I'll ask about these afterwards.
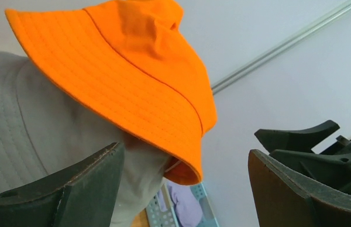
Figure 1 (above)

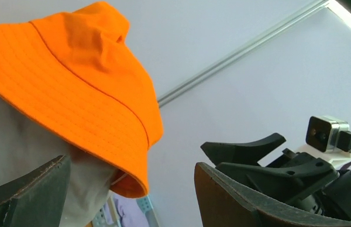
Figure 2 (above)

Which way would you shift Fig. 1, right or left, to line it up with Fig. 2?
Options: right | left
left
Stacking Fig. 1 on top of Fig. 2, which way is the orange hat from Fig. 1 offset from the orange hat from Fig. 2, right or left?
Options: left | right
right
